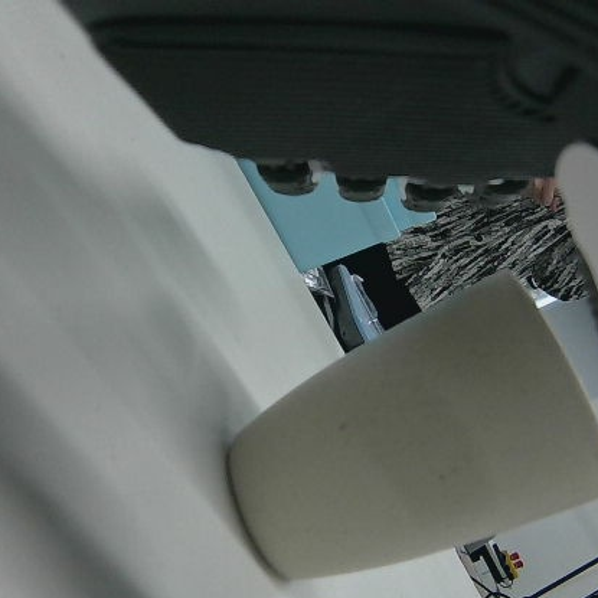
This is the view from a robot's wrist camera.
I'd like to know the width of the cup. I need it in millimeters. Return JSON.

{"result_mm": 67}

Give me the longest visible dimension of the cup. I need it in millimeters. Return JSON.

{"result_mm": 107}

